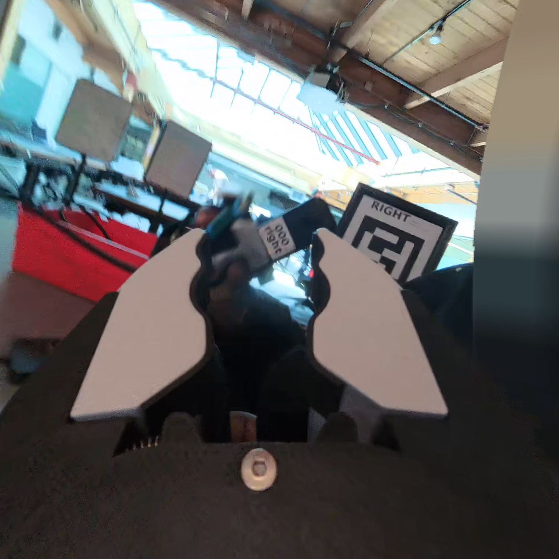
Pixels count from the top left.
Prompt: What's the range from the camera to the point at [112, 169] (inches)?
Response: 176.6 inches

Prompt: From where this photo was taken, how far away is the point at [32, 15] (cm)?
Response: 414.6 centimeters

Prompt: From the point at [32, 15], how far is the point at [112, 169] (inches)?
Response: 101.6 inches

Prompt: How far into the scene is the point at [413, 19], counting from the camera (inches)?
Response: 121.8 inches

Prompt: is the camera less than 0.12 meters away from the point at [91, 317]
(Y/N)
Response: Y

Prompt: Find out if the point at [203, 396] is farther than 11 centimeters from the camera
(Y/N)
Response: N

